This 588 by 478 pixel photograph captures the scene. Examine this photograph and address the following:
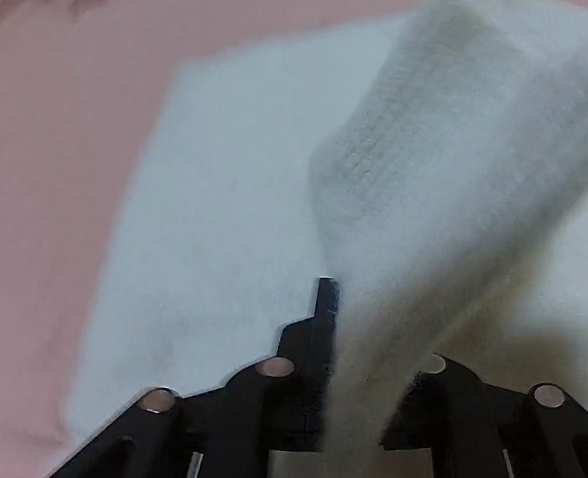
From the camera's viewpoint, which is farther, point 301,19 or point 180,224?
point 301,19

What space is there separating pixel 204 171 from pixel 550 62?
0.18 m

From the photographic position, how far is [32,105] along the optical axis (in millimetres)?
308

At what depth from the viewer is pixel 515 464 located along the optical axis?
0.06 metres

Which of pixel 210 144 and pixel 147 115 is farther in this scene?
pixel 147 115

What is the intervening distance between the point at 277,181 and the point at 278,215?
1.6 centimetres

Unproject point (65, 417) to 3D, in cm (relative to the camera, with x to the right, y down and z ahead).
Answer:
(-10.0, 7.8, 13.1)

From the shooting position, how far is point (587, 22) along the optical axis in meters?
0.15

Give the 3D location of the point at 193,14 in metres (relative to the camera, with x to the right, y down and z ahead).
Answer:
(-0.093, -0.188, 0.282)

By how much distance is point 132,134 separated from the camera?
22.2cm

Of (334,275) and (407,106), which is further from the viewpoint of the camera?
(407,106)

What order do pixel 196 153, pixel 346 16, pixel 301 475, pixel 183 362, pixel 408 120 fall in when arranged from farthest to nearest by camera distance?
pixel 346 16, pixel 196 153, pixel 408 120, pixel 183 362, pixel 301 475

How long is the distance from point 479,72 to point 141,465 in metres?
0.19

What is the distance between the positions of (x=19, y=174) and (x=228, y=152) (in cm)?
21.5

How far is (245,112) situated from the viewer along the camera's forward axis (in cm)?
17.9

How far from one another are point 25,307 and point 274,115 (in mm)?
180

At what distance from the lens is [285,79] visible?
0.18 meters

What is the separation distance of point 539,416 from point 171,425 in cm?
7.4

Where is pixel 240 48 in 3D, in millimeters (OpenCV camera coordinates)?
(-39, -126, 234)

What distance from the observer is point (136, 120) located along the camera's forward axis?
22.8cm

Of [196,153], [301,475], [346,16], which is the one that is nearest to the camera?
[301,475]

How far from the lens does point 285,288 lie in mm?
134

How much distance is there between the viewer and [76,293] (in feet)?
0.58
